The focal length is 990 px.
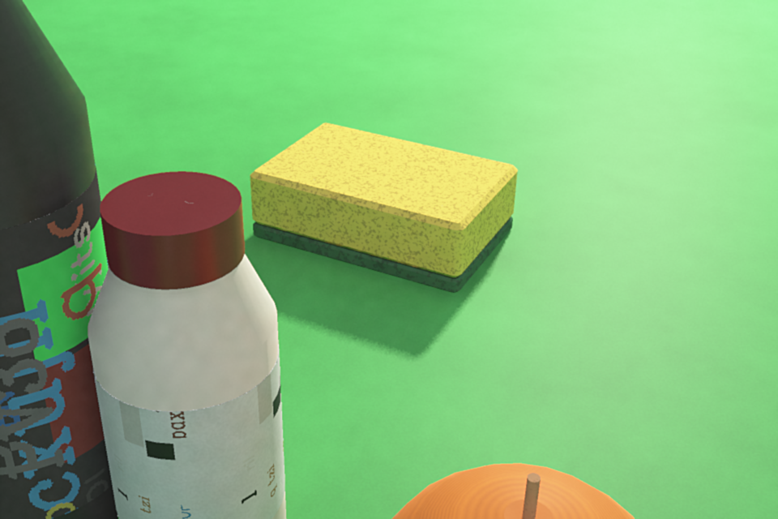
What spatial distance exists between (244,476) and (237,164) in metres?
0.249

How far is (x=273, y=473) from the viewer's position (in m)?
0.242

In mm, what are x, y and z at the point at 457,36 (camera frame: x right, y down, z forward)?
(43, -141, 625)

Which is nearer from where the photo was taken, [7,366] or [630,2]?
[7,366]

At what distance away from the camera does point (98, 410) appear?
9.59 inches

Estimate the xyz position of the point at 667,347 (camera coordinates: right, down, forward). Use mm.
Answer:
(96, 30, 340)

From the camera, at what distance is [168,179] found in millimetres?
221

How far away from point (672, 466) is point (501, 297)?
0.099m

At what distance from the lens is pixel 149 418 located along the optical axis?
216 mm

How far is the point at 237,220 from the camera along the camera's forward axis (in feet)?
0.692

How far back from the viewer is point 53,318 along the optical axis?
222 mm

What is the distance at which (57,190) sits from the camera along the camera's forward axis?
21.2 cm

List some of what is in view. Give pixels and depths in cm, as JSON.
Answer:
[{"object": "sponge", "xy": [385, 204], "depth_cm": 36.4}]

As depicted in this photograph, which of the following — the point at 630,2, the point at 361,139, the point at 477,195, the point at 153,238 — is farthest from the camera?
the point at 630,2

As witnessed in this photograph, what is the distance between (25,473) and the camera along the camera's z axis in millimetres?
237

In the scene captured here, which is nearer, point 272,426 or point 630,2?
point 272,426

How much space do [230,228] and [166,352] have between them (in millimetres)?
30

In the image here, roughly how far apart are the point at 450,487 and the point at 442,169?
20.7 centimetres
